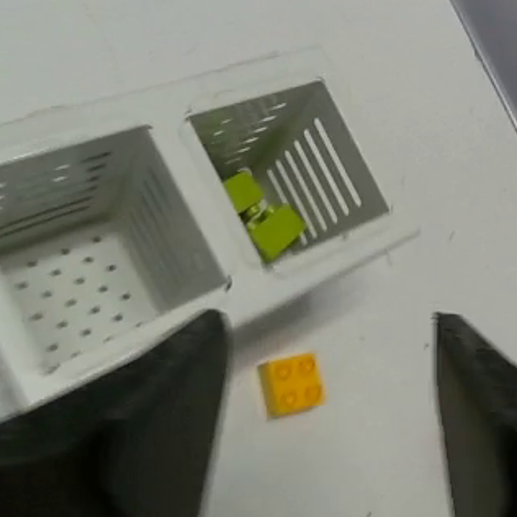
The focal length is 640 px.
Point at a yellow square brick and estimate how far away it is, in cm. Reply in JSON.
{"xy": [293, 388], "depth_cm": 37.7}
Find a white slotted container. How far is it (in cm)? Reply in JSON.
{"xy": [87, 228], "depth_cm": 34.2}
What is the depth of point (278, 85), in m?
0.299
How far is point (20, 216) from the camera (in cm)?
29.1
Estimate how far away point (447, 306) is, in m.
0.477
